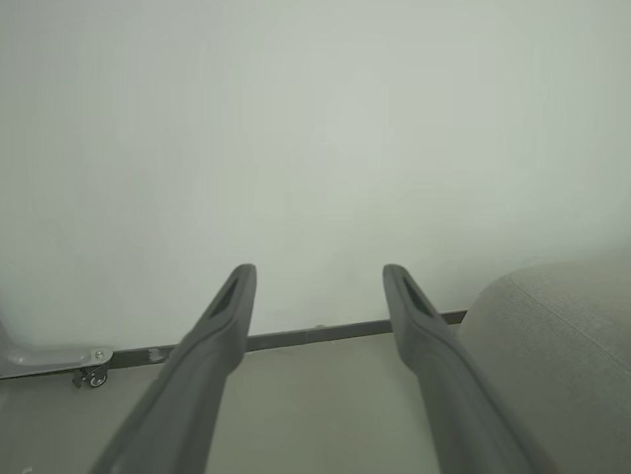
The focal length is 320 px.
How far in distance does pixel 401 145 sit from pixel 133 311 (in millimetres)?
714

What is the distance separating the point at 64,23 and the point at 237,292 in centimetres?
66.7

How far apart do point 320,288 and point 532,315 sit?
1.538 ft

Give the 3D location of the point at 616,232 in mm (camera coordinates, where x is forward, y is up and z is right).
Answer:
(997, 16, 1005)

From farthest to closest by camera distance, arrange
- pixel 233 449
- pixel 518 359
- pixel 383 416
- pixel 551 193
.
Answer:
pixel 551 193 > pixel 383 416 > pixel 233 449 > pixel 518 359

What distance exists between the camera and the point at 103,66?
546mm

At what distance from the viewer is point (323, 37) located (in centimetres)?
59.4

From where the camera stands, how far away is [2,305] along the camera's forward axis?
2.137ft

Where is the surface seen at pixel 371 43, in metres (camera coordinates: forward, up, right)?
(0.614, 0.370, 0.108)

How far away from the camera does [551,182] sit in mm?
844

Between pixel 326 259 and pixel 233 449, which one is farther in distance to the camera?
pixel 326 259

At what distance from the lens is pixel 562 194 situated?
0.871m

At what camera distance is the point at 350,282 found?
838 millimetres

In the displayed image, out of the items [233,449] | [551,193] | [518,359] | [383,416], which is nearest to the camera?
[518,359]

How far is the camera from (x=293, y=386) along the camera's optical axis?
75.8 centimetres

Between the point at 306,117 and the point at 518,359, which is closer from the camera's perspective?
the point at 518,359

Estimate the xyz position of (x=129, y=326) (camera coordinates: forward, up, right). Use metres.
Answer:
(0.741, -0.208, -0.434)

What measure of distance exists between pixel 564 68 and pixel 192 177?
0.865m

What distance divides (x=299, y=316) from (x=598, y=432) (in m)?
0.629

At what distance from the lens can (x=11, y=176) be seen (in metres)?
0.574

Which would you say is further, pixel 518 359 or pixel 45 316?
pixel 45 316

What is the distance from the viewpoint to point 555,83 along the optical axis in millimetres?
720

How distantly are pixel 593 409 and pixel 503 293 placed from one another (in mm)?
232
